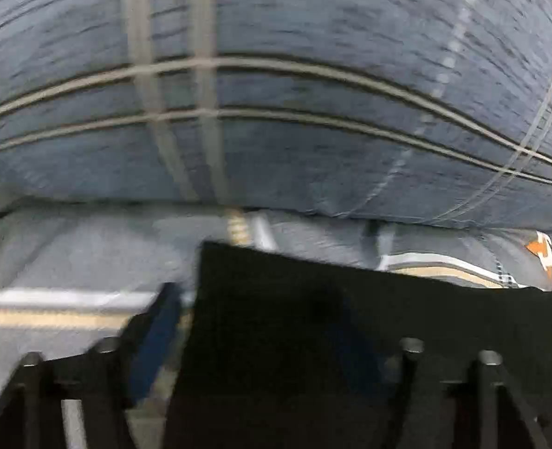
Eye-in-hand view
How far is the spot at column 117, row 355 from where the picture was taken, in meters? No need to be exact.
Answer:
0.06 m.
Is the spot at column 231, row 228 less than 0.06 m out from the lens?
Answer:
No.
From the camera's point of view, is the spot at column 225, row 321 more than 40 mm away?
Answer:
Yes.
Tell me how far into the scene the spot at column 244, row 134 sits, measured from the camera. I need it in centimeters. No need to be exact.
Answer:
9 cm.
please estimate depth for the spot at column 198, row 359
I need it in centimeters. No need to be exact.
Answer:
10 cm.
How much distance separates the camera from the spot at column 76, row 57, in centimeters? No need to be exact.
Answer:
6 cm.
